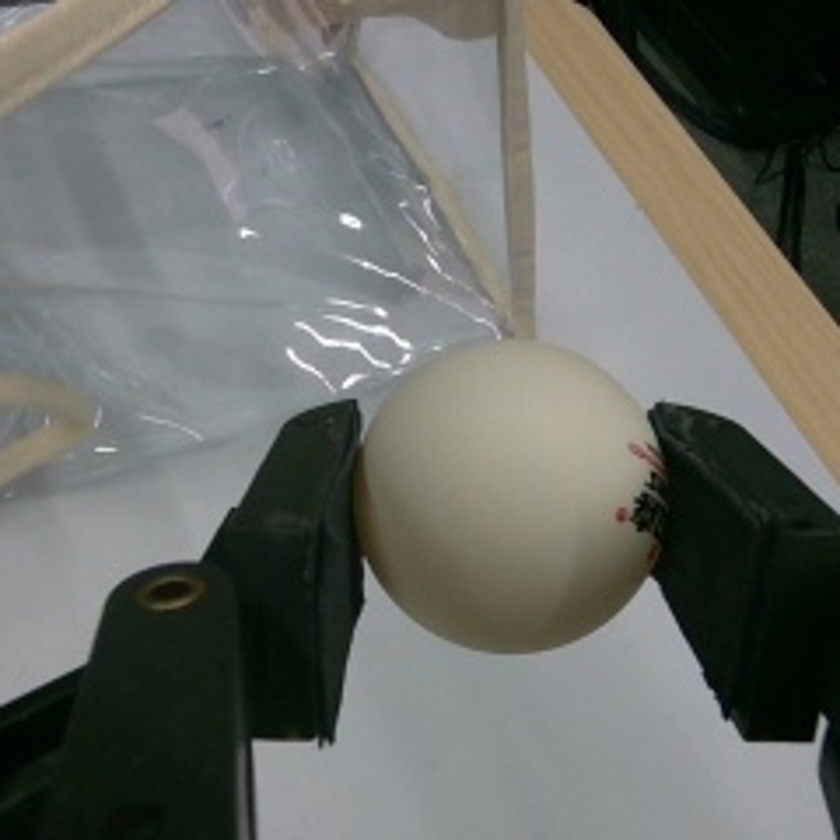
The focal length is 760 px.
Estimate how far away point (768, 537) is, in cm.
7.1
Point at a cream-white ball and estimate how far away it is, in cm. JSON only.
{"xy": [509, 495], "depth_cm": 8.3}
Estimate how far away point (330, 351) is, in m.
0.329
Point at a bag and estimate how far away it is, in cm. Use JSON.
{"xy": [176, 246], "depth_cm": 33.6}
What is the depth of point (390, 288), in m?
0.353
